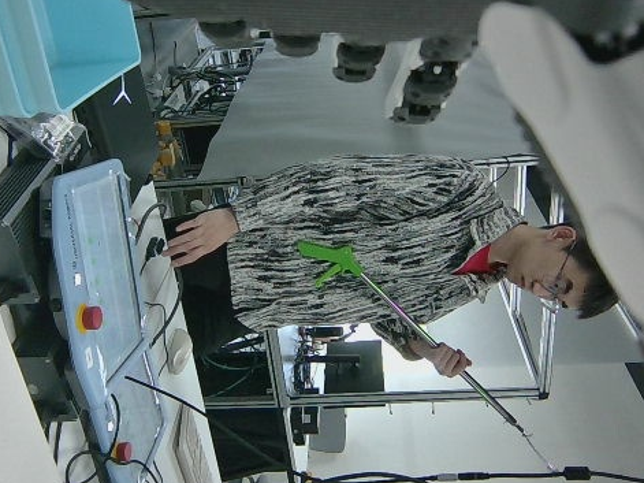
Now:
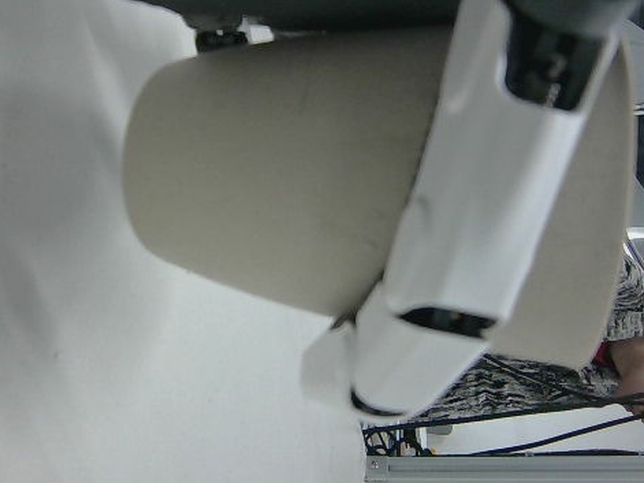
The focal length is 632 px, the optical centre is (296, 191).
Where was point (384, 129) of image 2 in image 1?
out of view
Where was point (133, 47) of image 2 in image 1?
out of view
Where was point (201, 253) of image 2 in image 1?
out of view
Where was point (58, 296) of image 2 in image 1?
out of view
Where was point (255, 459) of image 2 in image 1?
out of view
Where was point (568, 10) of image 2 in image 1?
on the gripper
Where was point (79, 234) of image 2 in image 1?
out of view
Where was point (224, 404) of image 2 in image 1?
out of view
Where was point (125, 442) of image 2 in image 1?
out of view
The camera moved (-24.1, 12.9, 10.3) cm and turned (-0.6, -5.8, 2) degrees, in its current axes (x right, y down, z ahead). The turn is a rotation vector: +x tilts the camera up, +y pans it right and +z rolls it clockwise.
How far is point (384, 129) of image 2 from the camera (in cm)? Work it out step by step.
Same point in image 1: out of view, so can't triangulate
Depth by eye ≈ 10.4 cm
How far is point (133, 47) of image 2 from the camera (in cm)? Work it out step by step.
Same point in image 1: out of view, so can't triangulate
Depth by eye ≈ 24.6 cm
